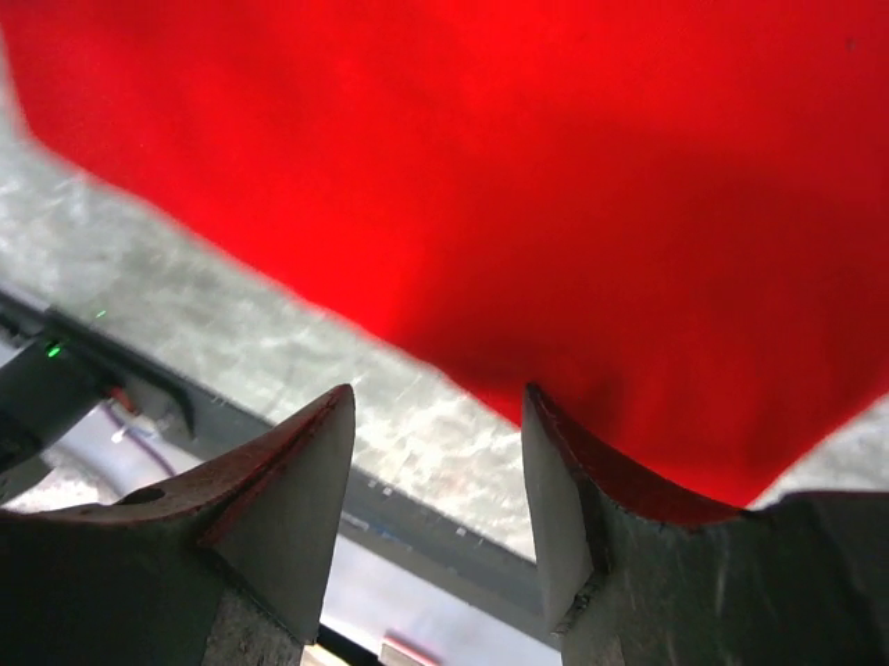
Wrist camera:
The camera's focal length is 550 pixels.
Q: what's the forward distance to the red cloth seen at (613, 201) from the fingertips along the tool axis
a: 1.1 inches b: 1.9 inches c: 0.6 inches
A: a
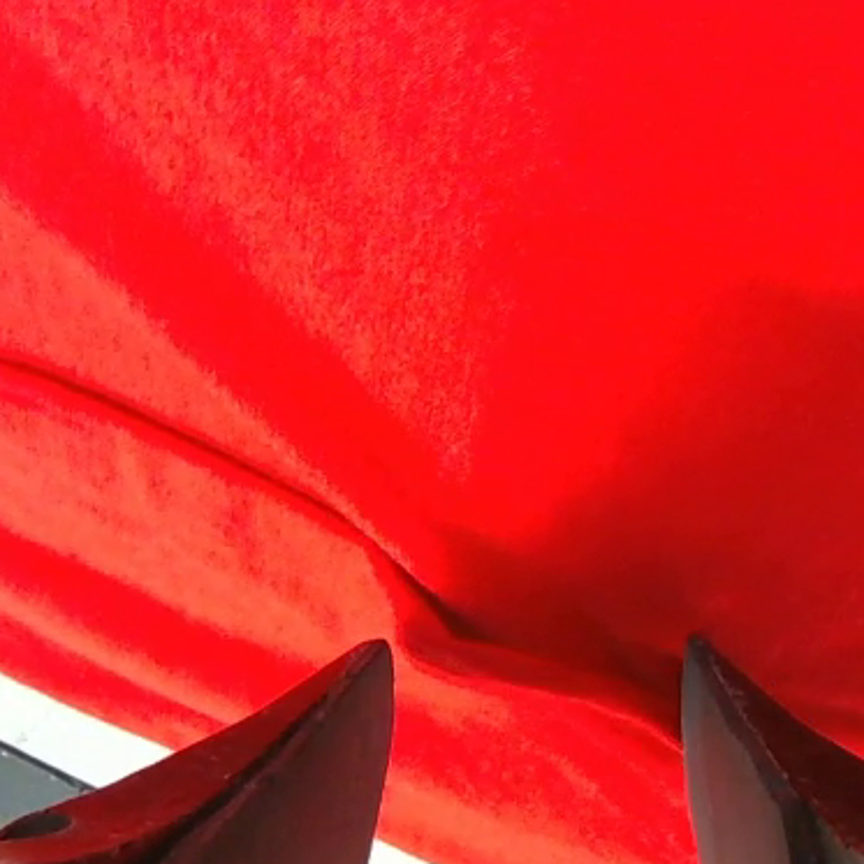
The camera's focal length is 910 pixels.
Q: what's the forward distance to the red cloth seen at (526, 341) from the fingertips along the tool axis
A: 0.5 inches
